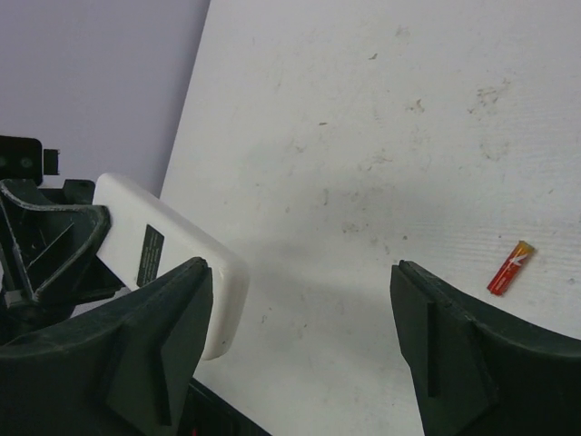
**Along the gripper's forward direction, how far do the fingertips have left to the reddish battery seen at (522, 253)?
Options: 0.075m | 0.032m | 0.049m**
0.075m

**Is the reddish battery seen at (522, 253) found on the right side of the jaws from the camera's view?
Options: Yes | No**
Yes

